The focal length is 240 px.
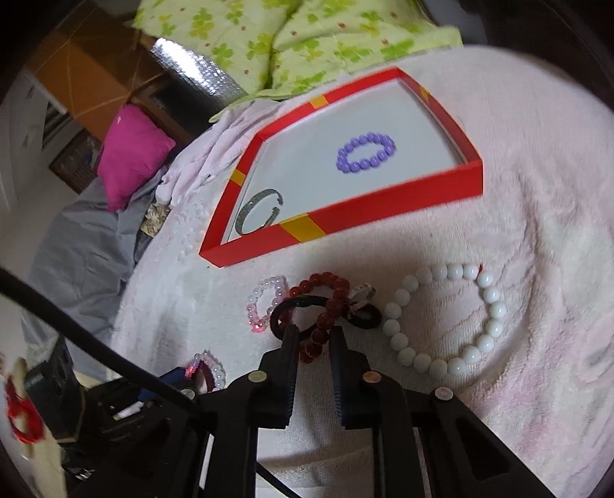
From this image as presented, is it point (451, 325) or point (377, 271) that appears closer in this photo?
point (451, 325)

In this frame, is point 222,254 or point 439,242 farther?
point 222,254

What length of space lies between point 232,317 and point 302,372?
0.313 ft

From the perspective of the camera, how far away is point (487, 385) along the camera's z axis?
80mm

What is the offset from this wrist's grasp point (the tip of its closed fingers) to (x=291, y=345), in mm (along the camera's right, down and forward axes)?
(-10, -3, -27)

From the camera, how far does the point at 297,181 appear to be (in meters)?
0.240

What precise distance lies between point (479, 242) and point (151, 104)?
3.629ft

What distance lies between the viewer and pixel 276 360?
93 millimetres

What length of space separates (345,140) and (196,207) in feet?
1.108

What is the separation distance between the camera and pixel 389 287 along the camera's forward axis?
0.137 metres

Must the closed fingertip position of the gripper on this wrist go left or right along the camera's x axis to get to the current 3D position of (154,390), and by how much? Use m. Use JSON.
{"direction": "left", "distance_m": 0.045}

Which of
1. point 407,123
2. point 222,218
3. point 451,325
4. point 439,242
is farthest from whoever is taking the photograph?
point 222,218

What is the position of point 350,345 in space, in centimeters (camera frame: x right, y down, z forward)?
(2.3, 4.5, 13.4)

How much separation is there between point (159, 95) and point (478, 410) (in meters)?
1.248

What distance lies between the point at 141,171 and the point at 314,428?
3.039 feet

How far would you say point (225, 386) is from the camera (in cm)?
17.3

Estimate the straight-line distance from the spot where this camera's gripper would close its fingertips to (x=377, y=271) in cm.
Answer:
5.8

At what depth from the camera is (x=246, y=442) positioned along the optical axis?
0.049 m

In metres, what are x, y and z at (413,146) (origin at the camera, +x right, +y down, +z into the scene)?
(0.091, -0.110, 0.175)

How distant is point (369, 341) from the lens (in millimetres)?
129

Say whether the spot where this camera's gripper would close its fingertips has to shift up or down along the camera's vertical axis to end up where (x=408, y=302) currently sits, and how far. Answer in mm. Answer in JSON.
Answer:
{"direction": "up", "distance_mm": 18}

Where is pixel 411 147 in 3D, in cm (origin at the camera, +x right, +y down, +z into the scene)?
(9.0, -10.9, 17.6)

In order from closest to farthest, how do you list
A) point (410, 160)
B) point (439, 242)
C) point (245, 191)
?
point (439, 242) < point (410, 160) < point (245, 191)

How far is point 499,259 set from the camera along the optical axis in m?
0.104

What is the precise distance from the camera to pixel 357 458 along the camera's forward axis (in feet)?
0.304

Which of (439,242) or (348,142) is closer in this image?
(439,242)

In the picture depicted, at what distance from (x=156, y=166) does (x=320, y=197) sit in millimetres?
785
